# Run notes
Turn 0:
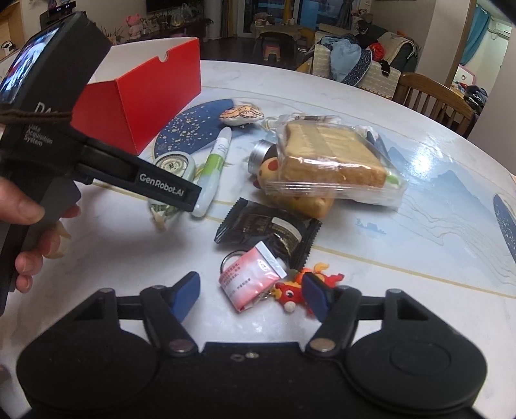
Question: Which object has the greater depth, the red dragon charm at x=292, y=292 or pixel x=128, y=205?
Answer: Pixel x=128, y=205

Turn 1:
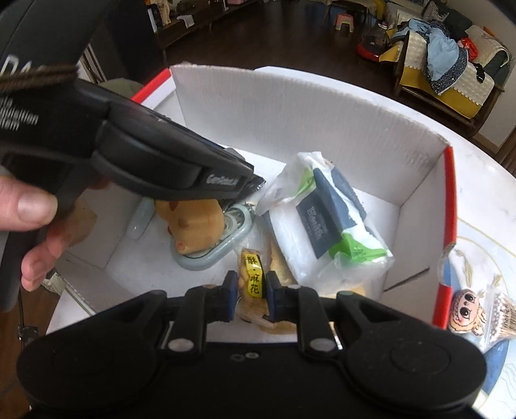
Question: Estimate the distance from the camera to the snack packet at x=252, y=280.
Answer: Roughly 13.7 centimeters

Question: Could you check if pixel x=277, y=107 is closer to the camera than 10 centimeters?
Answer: No

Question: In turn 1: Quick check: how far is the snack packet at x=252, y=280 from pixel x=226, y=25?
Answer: Roughly 310.2 centimeters

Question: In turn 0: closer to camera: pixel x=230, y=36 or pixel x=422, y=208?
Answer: Pixel x=422, y=208

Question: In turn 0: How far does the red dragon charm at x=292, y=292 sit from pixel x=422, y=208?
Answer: Roughly 21.9 centimeters

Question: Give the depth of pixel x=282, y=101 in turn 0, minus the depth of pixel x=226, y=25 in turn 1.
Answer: -175.5 centimeters

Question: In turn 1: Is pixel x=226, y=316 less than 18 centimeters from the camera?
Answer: Yes

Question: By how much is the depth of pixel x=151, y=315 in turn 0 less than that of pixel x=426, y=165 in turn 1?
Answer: 9.9 centimeters

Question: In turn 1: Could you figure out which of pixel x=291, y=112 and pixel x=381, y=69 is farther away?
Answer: Pixel x=381, y=69

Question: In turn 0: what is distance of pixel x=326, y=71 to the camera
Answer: Roughly 151.2 centimeters

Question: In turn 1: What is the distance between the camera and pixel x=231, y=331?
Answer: Roughly 19.3 centimeters

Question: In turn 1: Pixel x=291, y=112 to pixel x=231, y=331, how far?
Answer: Roughly 20.3 centimeters

